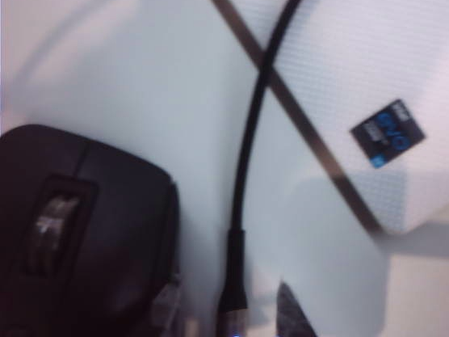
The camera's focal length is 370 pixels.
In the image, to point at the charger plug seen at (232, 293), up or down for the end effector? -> Down.
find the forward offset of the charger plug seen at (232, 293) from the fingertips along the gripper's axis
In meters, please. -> 0.010 m.
